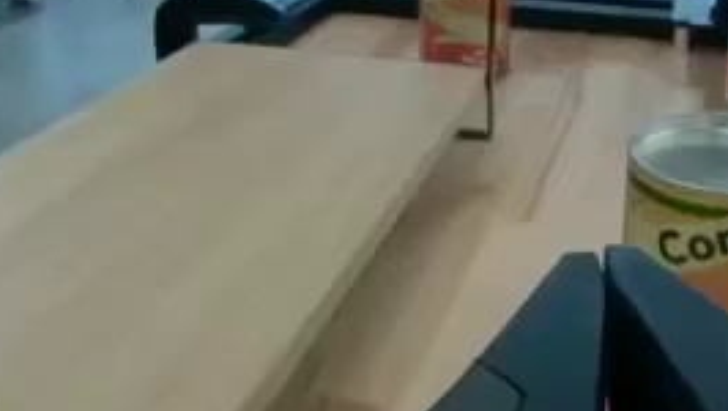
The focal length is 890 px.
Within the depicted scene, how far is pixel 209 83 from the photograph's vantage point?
1.737ft

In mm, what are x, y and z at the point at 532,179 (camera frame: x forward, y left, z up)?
(502, -97, 15)

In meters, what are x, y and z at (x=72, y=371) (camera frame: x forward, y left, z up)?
(0.316, 0.093, -0.053)

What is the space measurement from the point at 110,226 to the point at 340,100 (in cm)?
15.8

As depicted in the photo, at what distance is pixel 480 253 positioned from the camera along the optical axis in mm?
438

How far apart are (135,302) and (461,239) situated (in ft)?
0.561

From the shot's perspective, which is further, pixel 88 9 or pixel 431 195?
pixel 88 9

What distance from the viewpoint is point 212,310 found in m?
0.331

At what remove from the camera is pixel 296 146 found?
44.7 cm

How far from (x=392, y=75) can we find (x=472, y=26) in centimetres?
10.6

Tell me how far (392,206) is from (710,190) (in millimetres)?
162

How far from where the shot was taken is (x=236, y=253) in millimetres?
362

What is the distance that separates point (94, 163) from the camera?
1.451 feet

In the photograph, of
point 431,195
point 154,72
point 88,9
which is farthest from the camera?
point 88,9

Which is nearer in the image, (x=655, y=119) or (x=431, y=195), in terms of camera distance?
(x=431, y=195)

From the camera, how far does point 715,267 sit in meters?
0.271

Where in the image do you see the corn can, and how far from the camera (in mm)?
(723, 223), 263 mm

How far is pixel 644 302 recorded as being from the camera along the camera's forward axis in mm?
85
